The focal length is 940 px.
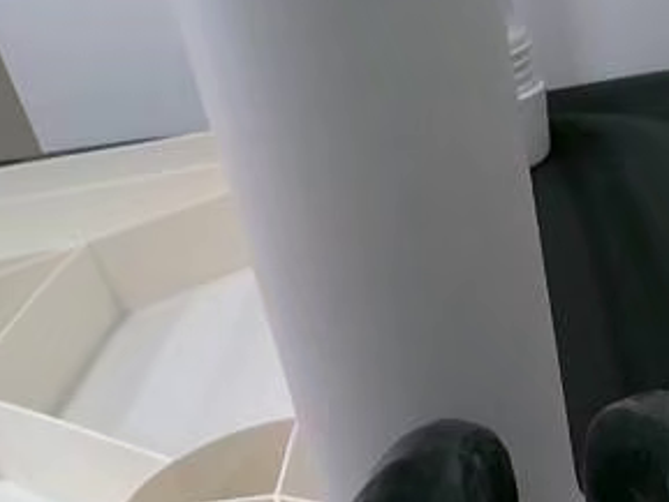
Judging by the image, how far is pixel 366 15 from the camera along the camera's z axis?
0.107 meters

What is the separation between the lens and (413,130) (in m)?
0.111

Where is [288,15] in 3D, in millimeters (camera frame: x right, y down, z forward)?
(-5, -26, 108)

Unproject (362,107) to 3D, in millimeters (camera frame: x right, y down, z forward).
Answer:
(3, -16, 109)

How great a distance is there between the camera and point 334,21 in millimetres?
107

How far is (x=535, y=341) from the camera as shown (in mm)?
122

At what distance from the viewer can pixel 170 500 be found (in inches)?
9.02

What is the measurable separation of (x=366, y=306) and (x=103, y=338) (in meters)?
0.294

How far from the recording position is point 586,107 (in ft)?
1.763

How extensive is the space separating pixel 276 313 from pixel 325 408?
14mm

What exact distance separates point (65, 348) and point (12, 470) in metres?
0.070

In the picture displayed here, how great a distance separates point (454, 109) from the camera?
4.40 inches

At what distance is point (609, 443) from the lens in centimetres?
9.0

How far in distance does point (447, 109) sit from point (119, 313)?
31.8 centimetres

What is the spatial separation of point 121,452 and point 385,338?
0.543 ft

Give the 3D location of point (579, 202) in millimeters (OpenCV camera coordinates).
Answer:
(118, -24, 442)

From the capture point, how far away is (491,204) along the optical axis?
0.379 ft

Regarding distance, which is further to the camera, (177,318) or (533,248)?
(177,318)
